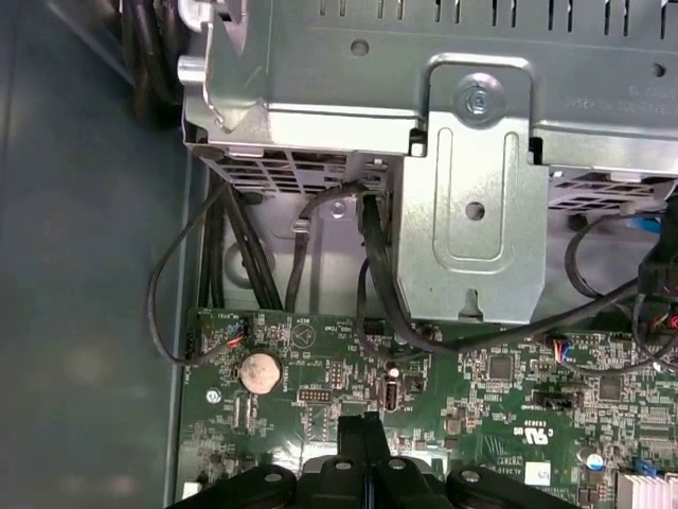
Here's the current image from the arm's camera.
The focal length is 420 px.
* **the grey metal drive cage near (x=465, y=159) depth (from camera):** 0.136 metres.
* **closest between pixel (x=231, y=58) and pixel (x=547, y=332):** Pixel (x=231, y=58).
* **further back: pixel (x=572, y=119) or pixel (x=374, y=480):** Pixel (x=572, y=119).
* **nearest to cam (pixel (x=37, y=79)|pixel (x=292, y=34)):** Pixel (x=37, y=79).
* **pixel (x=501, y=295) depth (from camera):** 0.135 metres.
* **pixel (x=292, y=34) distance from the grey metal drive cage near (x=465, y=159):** 0.070 metres.
